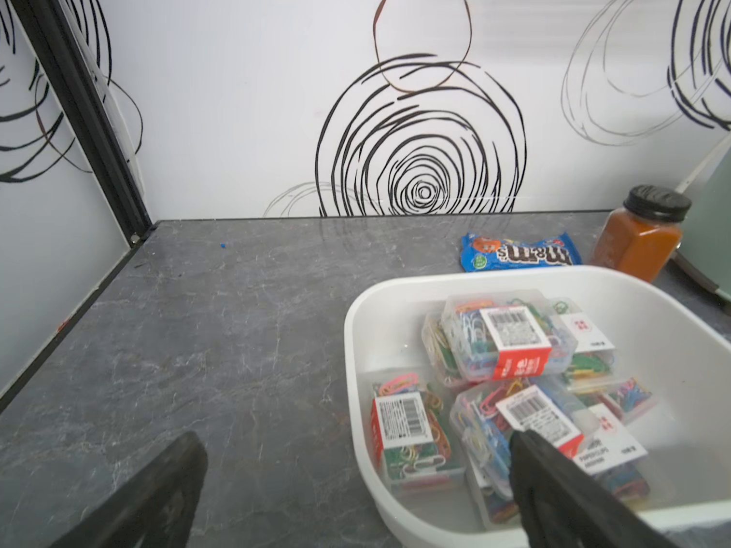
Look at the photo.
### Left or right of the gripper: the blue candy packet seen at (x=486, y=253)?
Right.

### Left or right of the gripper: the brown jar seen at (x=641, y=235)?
Right.

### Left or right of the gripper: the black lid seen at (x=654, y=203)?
Right.

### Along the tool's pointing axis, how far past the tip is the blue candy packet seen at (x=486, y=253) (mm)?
273 mm.

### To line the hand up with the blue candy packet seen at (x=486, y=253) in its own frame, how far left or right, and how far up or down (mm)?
150 mm to the right / 71 mm down.

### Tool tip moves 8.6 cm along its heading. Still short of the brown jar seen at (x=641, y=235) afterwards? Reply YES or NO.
YES.

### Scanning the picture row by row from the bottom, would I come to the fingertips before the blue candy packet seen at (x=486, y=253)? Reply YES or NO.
YES.

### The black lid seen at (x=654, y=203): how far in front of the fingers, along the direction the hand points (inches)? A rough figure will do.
8 in.

